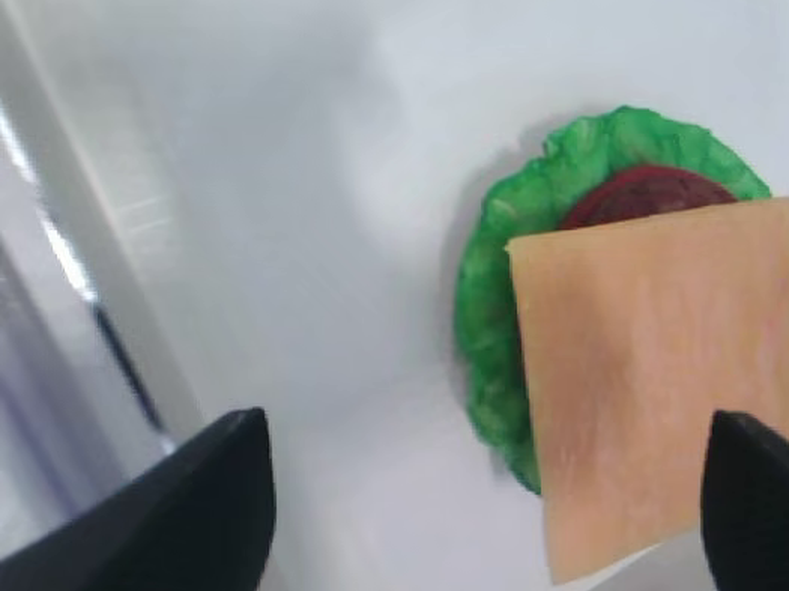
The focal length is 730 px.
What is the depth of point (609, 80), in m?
0.223
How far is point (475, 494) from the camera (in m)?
0.224
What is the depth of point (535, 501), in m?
0.233
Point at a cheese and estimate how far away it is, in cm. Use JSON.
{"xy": [663, 376], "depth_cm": 18.3}
